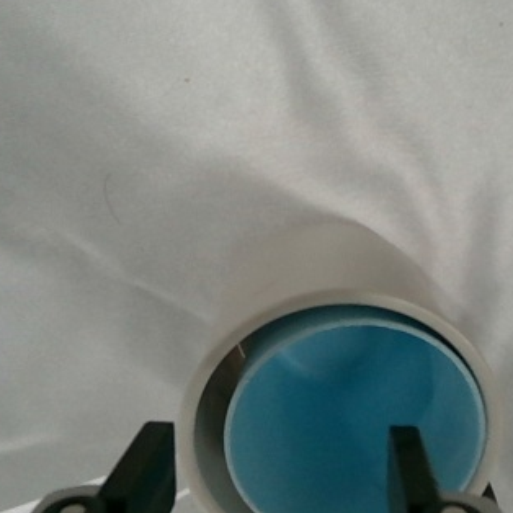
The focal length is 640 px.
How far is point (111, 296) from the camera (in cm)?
25.5
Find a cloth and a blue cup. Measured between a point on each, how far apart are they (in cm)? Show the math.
Cloth: pixel (92, 62), depth: about 22.9 cm
Blue cup: pixel (335, 374), depth: about 25.2 cm
Gap in the image plane: about 14.8 cm
Depth gap = 25.2 - 22.9 = 2.3 cm
Total distance = sqrt(gap in the image plane^2 + depth gap^2) = sqrt(14.8^2 + 2.3^2) = 15.0 cm
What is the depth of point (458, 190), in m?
0.25
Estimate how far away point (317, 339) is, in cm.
25.0
